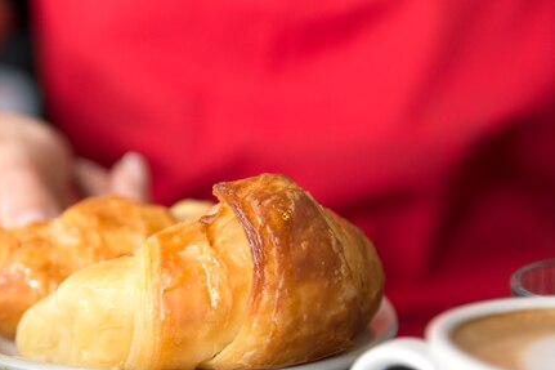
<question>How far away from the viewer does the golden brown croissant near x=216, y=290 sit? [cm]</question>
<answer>54.9 cm.</answer>
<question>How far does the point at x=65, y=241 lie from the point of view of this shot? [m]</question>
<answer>0.628 m.</answer>
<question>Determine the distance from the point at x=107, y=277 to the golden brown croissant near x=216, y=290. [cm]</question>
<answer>4.4 cm.</answer>
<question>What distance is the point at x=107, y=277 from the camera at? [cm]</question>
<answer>57.1 cm.</answer>
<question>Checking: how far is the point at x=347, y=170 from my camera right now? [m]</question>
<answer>0.798 m.</answer>
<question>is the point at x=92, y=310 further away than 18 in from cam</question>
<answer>Yes.</answer>
